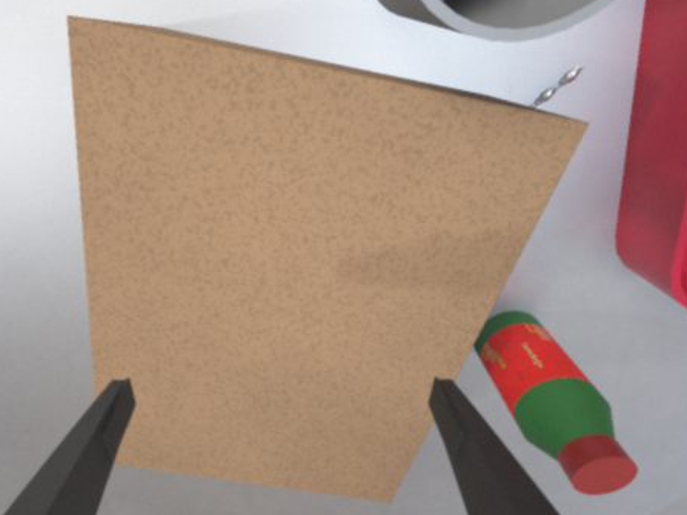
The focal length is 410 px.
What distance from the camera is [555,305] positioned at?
303 millimetres

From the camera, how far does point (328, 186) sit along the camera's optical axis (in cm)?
15.3

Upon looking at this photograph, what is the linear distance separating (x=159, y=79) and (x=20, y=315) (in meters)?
0.244

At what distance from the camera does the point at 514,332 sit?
0.283 meters

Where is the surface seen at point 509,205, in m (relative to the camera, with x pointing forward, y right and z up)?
(0.164, 0.061, 0.020)

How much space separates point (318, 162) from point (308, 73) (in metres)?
0.029

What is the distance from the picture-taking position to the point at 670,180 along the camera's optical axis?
0.230 metres

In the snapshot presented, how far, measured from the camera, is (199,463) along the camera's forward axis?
0.220 metres

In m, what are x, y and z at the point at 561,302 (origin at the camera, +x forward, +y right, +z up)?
(0.302, 0.146, -0.031)

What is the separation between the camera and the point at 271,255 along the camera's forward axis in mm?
164

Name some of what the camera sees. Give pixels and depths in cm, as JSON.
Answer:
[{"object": "bottle", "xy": [554, 403], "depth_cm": 23.4}, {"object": "box", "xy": [291, 249], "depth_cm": 16.4}]

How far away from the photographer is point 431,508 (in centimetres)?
40.7

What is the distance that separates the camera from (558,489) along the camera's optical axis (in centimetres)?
40.5

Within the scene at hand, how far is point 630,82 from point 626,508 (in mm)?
399

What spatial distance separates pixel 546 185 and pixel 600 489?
0.542 ft
